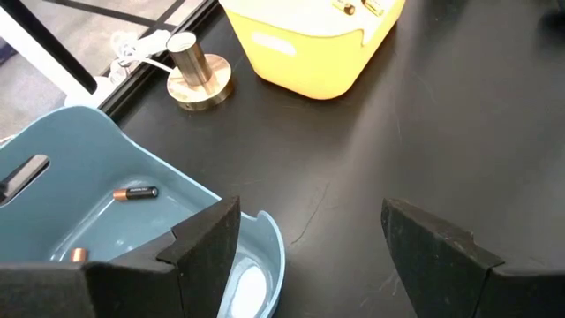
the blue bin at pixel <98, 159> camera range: 33.3 centimeters
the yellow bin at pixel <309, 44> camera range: 33.6 centimeters
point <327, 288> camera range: 29.0 centimeters
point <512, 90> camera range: 39.2 centimeters
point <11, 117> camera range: 195.3 centimeters
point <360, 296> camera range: 28.2 centimeters
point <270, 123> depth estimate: 41.2 centimeters
